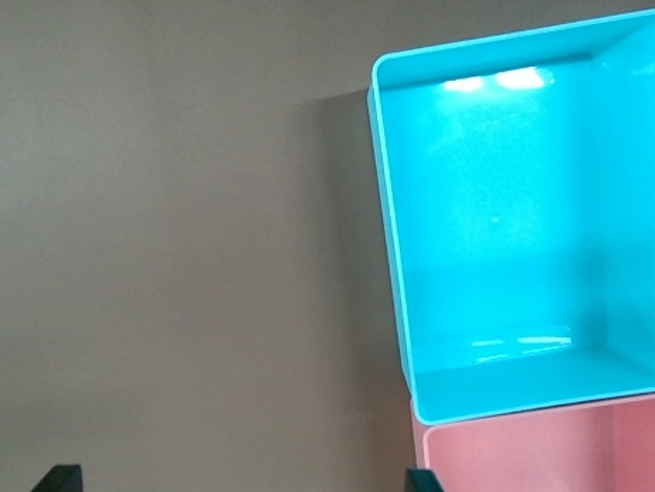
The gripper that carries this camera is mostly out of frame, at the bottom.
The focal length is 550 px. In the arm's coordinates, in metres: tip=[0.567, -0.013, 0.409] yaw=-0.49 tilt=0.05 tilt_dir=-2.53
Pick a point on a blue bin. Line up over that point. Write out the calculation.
Blue bin: pixel (538, 392)
Where the gripper would land: (279, 278)
Gap right in the image ≈ 0.234 m
Gap up in the image ≈ -0.094 m
Image right, in the arm's axes = (cos(yaw), sin(yaw)) = (cos(-0.49), sin(-0.49)) = (0.882, -0.471)
Image up, in the arm's axes = (-sin(yaw), cos(yaw)) = (0.471, 0.882)
Move = gap right · image right + gap up · image up = 0.234 · (0.882, -0.471) + (-0.094) · (0.471, 0.882) = (0.162, -0.193) m
Target = tip + move = (0.567, -0.013) + (0.162, -0.193) = (0.729, -0.206) m
Distance to move = √(0.162² + (-0.193)²) = 0.252 m
Lined up before the move (within 0.02 m)? 0.252 ≥ 0.02, so no
